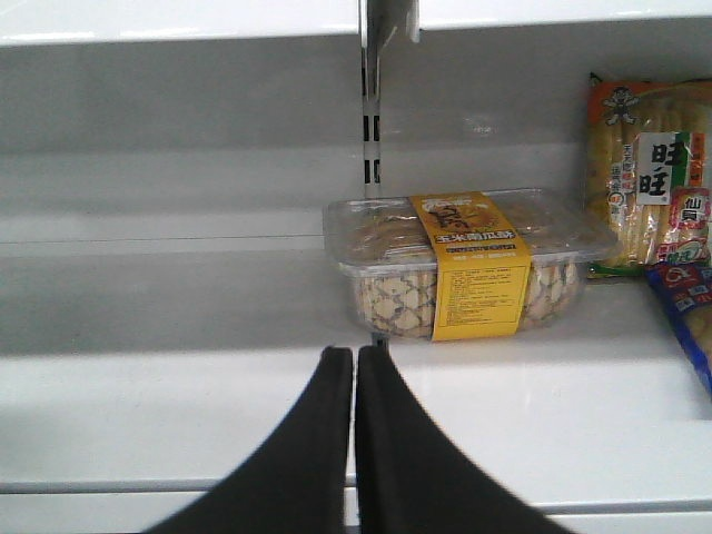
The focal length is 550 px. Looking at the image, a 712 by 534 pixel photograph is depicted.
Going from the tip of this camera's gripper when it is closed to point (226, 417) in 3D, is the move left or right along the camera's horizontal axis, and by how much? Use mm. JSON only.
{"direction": "left", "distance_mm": 99}

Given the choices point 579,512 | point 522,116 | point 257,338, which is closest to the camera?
point 579,512

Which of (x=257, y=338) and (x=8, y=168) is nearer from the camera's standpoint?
(x=257, y=338)

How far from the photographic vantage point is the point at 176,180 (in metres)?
0.65

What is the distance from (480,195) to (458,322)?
0.493 feet

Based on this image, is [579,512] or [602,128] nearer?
[579,512]

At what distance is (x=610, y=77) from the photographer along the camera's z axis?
581 millimetres

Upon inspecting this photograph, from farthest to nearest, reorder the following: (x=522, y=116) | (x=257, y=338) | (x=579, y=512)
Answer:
1. (x=522, y=116)
2. (x=257, y=338)
3. (x=579, y=512)

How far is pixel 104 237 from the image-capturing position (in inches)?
26.80

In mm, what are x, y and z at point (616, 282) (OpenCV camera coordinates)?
(271, 34, 577)

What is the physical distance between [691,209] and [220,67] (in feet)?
1.65

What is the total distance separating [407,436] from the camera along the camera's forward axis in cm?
8.1

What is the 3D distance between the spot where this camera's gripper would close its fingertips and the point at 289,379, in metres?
0.35

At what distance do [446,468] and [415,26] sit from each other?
174mm

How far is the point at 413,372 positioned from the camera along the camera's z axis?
1.495 ft

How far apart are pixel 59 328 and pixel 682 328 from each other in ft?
1.86

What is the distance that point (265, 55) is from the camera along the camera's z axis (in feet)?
1.91

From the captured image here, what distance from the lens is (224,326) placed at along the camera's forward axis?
52.8 cm

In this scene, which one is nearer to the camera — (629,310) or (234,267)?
(629,310)

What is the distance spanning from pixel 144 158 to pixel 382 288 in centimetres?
34.9

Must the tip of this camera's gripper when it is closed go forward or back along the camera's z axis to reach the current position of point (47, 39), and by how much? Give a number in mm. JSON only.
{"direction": "forward", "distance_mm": 112}

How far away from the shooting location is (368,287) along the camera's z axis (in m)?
0.46

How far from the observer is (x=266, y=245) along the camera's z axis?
26.46 inches

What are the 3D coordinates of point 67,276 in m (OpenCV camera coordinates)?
(-0.331, 0.031, 0.631)

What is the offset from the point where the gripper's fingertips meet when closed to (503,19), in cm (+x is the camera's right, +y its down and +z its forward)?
(5.4, -11.6, 8.5)

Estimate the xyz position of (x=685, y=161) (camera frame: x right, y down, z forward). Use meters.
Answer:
(0.325, -0.087, 0.548)

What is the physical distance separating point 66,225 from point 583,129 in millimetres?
616
